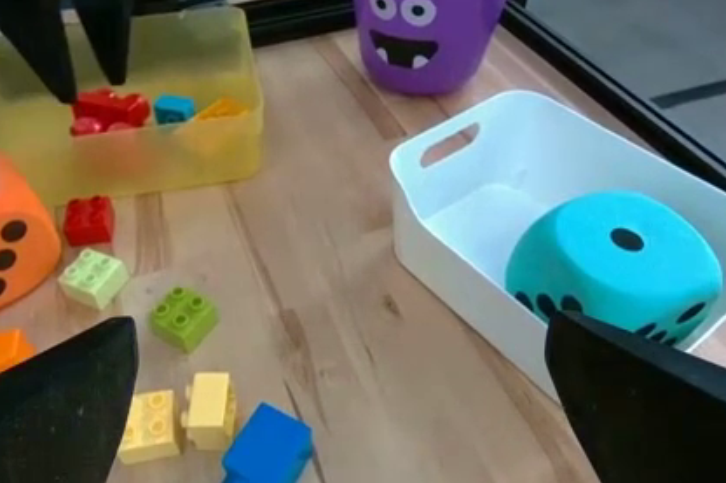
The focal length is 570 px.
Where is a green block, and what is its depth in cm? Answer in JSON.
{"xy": [184, 316], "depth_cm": 35.7}
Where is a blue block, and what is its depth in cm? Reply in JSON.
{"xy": [267, 454], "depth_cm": 28.4}
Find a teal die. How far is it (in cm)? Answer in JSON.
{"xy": [613, 260], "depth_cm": 28.8}
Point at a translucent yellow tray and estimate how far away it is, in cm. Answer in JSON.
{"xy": [191, 60], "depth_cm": 58.4}
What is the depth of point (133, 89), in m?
0.57
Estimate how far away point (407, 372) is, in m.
0.35
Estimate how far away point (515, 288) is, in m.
0.34
